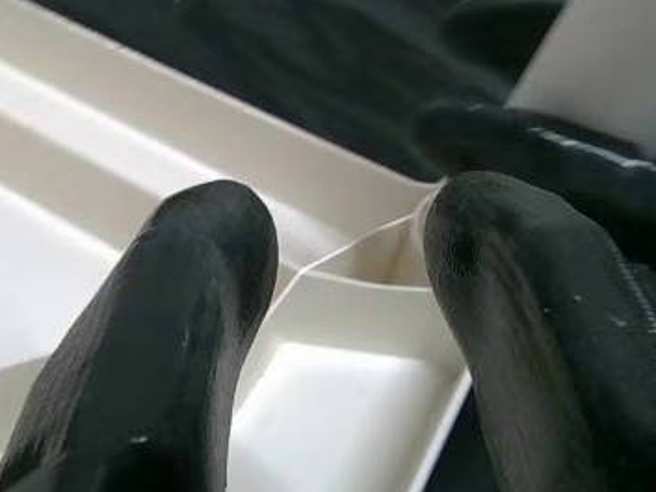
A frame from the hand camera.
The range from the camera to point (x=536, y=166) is 0.166 meters.
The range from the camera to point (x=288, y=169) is 0.251 meters.
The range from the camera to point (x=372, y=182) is 0.240 meters.
